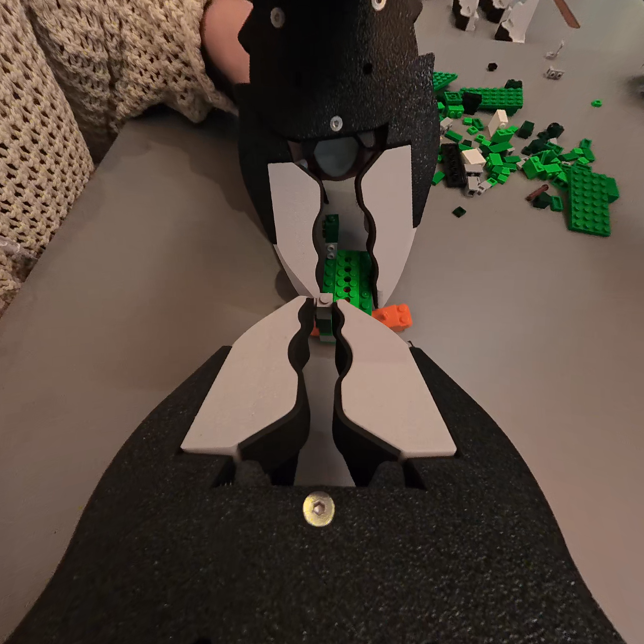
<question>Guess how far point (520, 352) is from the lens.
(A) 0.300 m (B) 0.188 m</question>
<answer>(B) 0.188 m</answer>
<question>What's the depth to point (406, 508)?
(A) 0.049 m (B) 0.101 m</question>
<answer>(A) 0.049 m</answer>
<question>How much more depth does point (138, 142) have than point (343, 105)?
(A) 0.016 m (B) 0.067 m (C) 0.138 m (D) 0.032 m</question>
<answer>(C) 0.138 m</answer>
